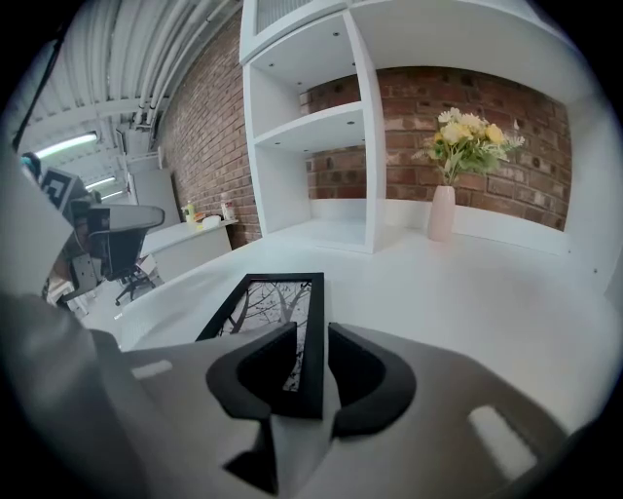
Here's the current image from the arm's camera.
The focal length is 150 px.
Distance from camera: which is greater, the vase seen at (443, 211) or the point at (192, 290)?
vase seen at (443, 211)
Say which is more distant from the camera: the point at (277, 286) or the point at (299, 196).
point at (299, 196)
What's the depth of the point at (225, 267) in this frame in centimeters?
25.1
